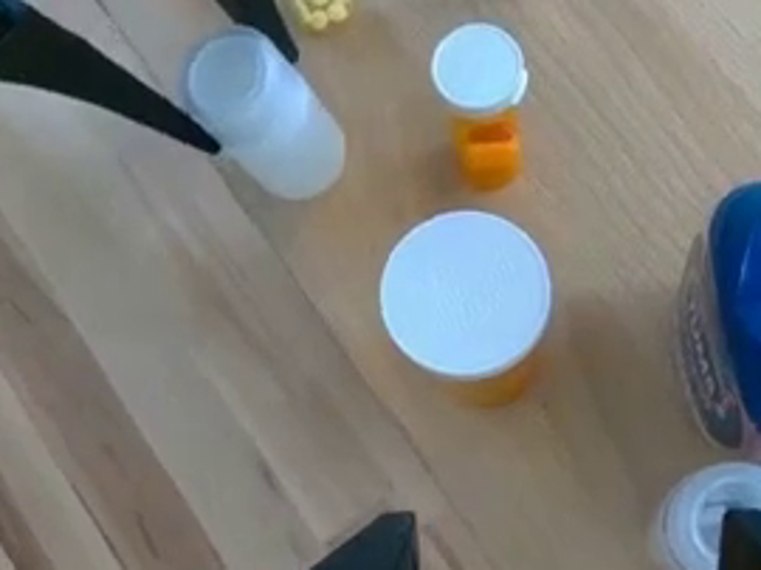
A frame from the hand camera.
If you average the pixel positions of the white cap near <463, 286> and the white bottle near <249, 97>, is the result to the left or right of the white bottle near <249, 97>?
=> right
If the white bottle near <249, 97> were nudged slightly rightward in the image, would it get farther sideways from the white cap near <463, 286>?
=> no
